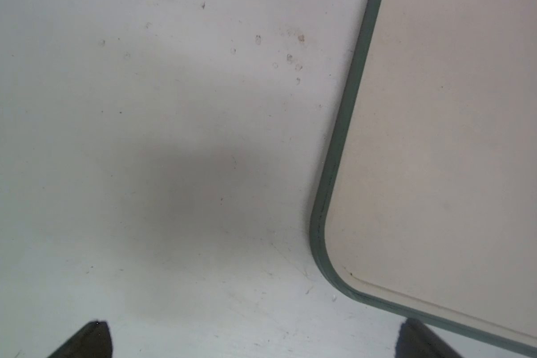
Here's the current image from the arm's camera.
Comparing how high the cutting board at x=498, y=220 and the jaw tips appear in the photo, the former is higher.
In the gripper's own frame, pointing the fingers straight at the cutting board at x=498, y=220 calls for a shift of 6.1 in right and 1.1 in down.
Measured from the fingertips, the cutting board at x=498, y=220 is 7.1 in away.
